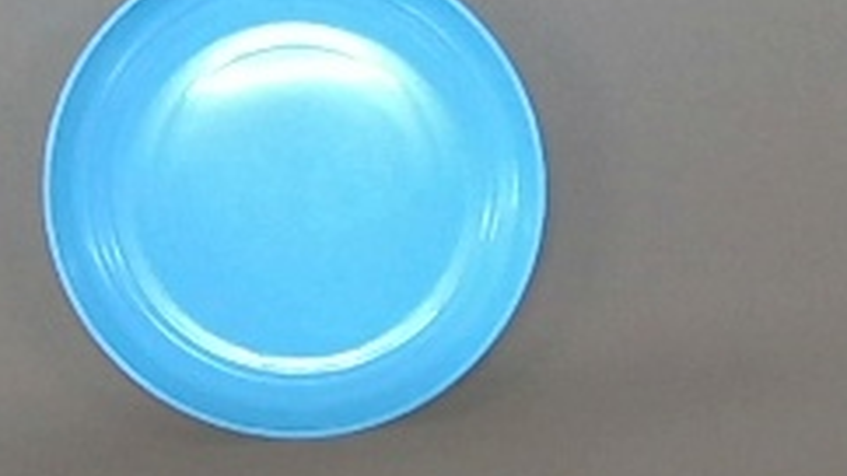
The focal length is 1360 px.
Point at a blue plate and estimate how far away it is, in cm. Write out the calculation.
Pixel: (292, 141)
Edge pixels: (47, 189), (544, 189)
Size in the image = 544 - 47 = 497 px
Real size ~ 19.7 cm
Distance = focal length * real size / size in the image = 1360 * 19.7 / 497 = 53.9 cm
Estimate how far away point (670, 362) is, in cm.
57.5
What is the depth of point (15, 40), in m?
0.547
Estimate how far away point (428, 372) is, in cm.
55.0
